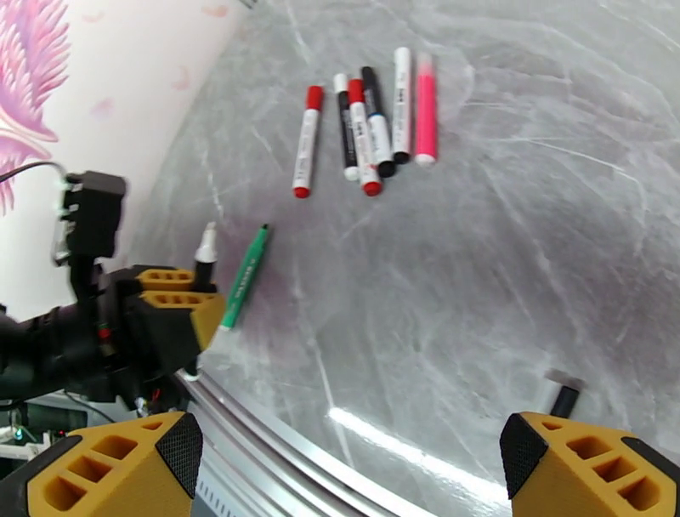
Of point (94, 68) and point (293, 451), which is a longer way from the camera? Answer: point (94, 68)
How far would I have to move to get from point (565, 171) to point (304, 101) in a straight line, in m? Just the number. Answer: 0.312
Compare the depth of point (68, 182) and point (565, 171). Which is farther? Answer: point (565, 171)
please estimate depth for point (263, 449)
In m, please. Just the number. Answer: 0.313
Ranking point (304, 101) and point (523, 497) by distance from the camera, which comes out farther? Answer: point (304, 101)
